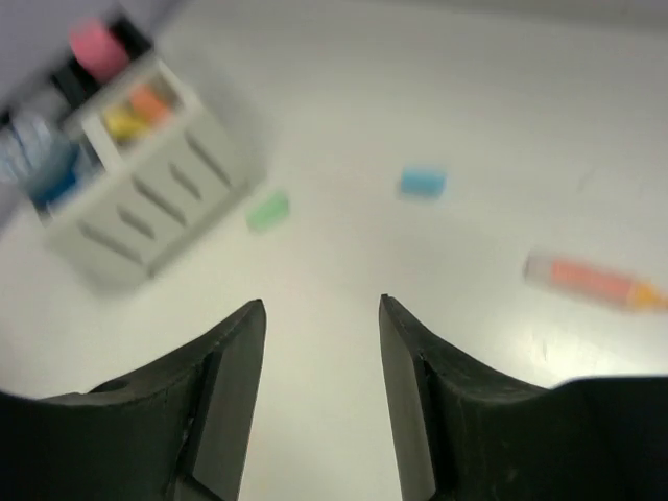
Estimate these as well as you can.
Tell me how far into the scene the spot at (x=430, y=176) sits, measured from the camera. ~39.4 centimetres.
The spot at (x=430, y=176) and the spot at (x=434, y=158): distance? ~2.1 centimetres.
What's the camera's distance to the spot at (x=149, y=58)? ~39.0 centimetres.
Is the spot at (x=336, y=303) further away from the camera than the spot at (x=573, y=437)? Yes.
